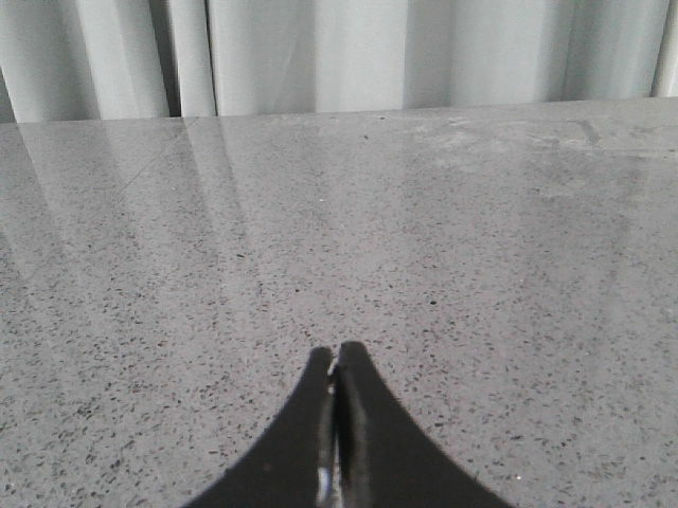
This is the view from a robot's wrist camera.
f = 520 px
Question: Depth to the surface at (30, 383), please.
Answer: Around 234 mm.

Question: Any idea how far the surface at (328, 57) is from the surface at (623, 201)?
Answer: Around 383 mm.

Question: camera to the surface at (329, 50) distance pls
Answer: Around 624 mm.

